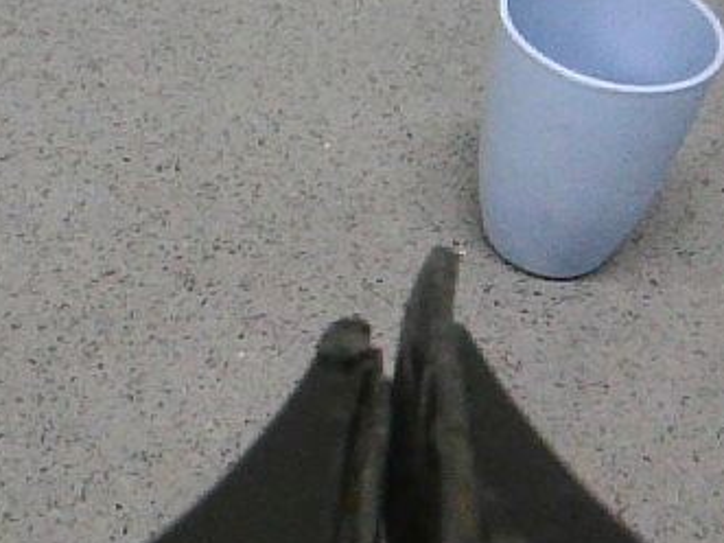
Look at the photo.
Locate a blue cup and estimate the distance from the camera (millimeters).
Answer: (593, 117), 339mm
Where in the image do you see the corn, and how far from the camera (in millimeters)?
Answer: I'd need a view that shows the corn, and this one doesn't.
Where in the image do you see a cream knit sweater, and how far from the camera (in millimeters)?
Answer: I can't find the cream knit sweater in this picture.
